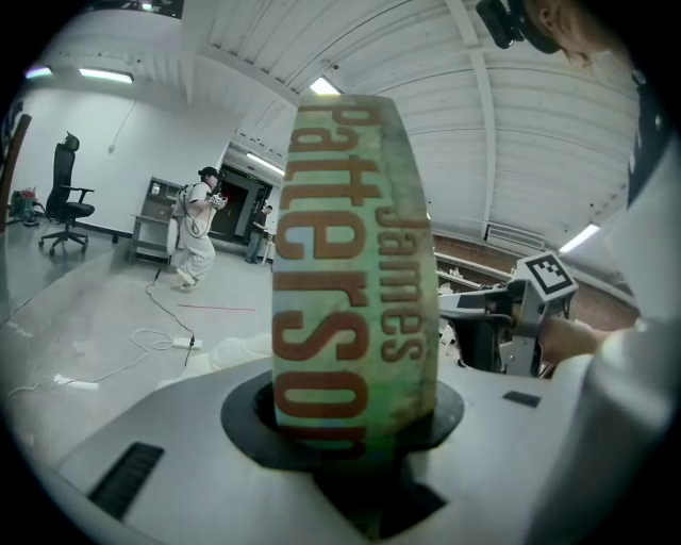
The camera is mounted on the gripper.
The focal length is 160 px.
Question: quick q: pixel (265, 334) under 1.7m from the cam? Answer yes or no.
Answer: yes

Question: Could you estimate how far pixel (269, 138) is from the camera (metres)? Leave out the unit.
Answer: 2.7

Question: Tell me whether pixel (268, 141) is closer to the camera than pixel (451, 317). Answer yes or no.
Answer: no

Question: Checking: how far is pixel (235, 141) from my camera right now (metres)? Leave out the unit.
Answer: 2.6

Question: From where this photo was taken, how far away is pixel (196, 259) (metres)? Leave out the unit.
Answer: 1.5

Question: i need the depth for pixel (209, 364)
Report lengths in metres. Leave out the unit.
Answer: 0.7

